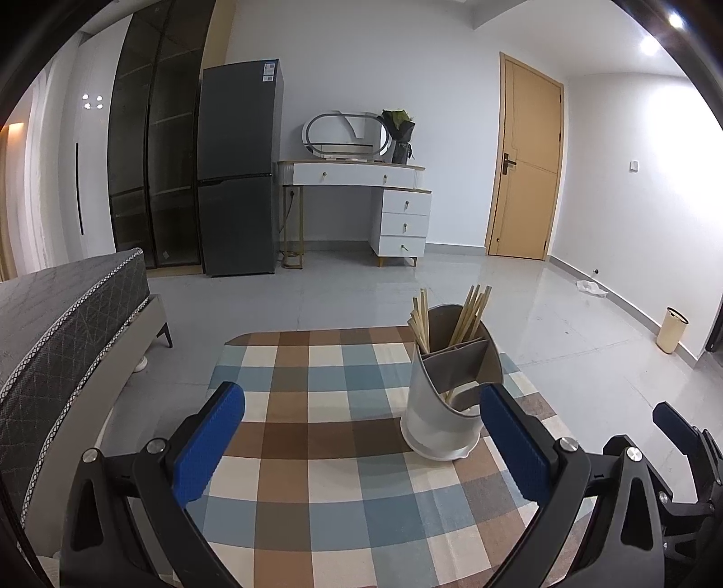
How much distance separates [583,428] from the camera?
0.699 metres

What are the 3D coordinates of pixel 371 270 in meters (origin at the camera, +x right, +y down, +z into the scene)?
(0.073, -0.262, 1.901)

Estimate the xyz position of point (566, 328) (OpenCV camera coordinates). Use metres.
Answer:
(1.221, 0.119, 1.324)

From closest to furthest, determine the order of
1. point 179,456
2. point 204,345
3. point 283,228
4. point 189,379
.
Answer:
point 179,456
point 189,379
point 204,345
point 283,228

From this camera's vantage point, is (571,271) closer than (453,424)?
No

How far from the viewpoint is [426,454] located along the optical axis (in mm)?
312

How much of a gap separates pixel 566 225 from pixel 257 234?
2.981 m

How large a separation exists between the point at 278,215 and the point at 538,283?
2.105 metres

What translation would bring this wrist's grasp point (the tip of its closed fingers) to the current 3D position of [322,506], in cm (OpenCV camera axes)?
(-4.3, 19.1, 12.7)

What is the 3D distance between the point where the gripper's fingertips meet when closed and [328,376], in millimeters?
344

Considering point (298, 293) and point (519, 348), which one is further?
point (298, 293)

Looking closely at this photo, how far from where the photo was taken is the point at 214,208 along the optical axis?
1.444 metres

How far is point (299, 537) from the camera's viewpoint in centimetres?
21.9

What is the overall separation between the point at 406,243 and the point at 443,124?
112.9 centimetres

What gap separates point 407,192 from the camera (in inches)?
65.85

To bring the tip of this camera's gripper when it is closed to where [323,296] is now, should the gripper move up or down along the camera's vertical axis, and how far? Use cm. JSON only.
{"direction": "up", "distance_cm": 9.7}

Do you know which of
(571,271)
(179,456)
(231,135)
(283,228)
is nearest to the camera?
(179,456)

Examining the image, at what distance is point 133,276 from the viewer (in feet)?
2.432

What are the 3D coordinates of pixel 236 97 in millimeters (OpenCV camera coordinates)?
(-711, -1208, 1142)

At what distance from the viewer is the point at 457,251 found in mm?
2437

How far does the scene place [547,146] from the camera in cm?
201.9

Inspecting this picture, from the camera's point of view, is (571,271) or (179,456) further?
(571,271)

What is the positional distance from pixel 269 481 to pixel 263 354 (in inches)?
10.34

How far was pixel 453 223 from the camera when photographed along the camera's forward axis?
7.619 ft

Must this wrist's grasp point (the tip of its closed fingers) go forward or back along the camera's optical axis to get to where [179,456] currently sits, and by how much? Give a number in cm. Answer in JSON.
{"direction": "back", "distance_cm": 7.1}

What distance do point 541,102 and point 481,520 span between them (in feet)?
10.704

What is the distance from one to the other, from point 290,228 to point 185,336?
125.8 centimetres
